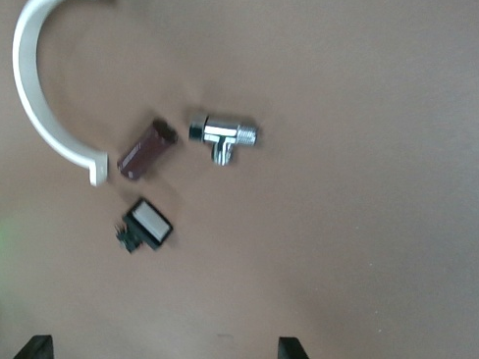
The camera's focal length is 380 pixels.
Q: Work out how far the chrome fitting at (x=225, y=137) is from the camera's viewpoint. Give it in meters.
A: 0.326 meters, roughly.
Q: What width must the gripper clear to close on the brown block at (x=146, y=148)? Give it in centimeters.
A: Around 2.4 centimeters across.
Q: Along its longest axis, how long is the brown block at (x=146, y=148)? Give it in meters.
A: My estimate is 0.065 meters.
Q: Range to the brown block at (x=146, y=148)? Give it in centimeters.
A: 34.6 centimeters.
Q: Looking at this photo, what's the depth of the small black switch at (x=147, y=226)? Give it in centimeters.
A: Maybe 39.2 centimeters.
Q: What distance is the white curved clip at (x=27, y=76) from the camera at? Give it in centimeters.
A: About 36.5 centimeters.
